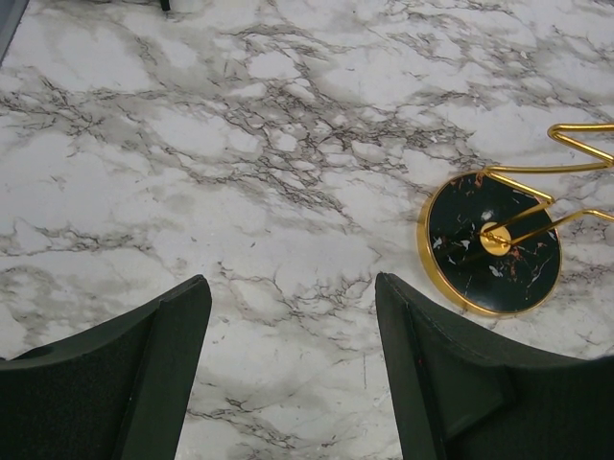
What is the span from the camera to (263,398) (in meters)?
0.322

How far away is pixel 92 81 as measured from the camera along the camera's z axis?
0.380m

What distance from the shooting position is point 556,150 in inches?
18.00

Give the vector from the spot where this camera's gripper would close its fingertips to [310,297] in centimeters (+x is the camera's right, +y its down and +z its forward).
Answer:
(0.7, 4.0, 20.5)

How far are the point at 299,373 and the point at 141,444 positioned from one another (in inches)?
10.18

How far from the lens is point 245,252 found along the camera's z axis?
14.00 inches

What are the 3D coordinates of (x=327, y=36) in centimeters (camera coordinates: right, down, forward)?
(2.0, -23.8, 44.8)

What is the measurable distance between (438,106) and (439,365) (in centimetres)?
42.7

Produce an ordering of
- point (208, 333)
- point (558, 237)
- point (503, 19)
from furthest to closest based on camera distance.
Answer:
point (503, 19)
point (558, 237)
point (208, 333)

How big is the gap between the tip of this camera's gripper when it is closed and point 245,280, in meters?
0.207

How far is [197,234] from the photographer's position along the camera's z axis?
1.158 feet

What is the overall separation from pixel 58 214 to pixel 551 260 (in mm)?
483

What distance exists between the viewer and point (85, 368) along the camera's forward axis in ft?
0.216

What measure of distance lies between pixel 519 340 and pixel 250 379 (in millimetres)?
269

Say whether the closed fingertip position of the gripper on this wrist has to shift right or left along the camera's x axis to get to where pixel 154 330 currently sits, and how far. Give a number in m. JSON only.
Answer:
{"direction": "left", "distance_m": 0.032}

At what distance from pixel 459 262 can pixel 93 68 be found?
1.380 feet

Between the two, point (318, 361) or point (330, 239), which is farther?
point (330, 239)

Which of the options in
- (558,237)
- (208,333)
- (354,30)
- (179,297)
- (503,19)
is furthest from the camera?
(503,19)

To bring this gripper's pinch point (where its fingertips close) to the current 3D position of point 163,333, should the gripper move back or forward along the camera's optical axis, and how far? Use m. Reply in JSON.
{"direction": "back", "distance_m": 0.049}

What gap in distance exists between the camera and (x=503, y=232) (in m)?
0.385

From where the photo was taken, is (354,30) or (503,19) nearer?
(354,30)

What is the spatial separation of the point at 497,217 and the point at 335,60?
0.834 feet

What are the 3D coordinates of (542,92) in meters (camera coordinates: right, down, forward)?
(0.301, -0.185, 0.482)

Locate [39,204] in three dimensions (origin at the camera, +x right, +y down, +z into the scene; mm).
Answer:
(-245, -28, 337)

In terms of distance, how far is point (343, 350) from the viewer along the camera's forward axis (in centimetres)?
34.5

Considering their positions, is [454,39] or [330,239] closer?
[330,239]

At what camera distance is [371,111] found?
0.427 metres
